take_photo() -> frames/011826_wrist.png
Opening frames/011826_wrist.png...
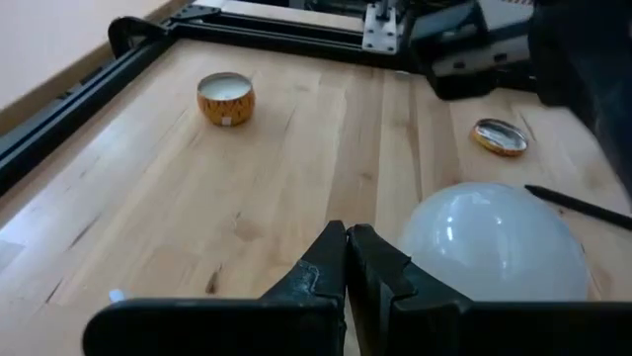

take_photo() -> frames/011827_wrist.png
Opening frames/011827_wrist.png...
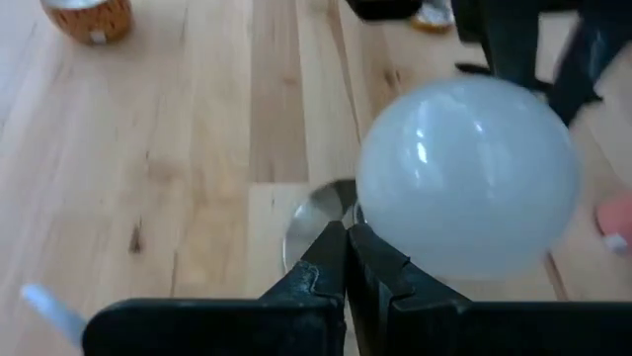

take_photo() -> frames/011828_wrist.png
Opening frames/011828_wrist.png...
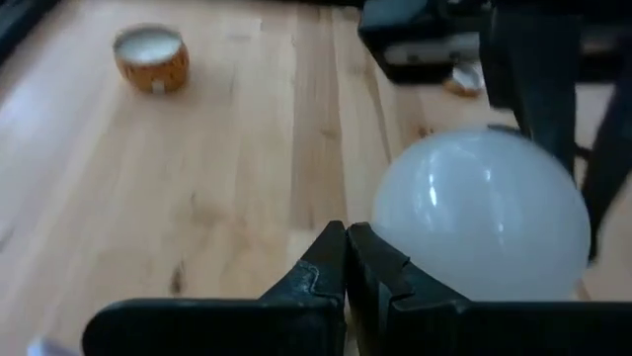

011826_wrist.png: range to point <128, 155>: 12 in
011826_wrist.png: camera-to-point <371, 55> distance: 18 in
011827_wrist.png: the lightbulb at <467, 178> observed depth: 4 in
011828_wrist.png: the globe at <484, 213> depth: 4 in
